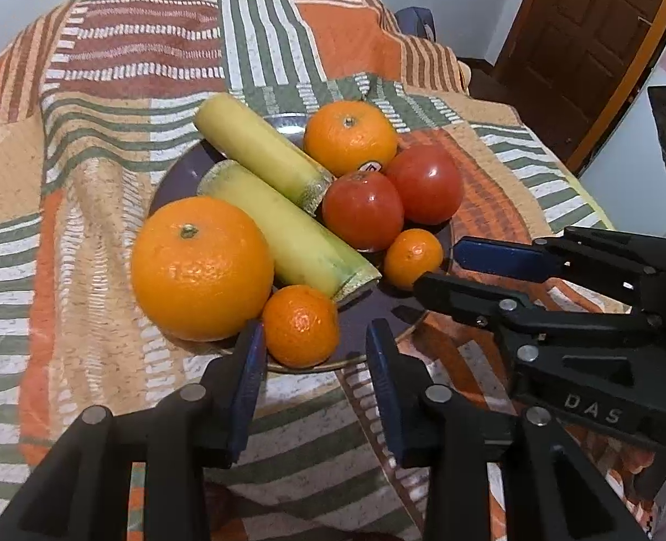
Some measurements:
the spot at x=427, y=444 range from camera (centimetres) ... 6.7
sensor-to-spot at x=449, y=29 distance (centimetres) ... 144.9
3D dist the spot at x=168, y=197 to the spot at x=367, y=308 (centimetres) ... 14.1
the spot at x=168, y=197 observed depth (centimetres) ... 19.6
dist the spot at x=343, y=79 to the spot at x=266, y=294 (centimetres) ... 28.0
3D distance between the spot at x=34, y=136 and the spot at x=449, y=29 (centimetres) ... 196.5
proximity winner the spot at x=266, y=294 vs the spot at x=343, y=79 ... spot at x=266, y=294
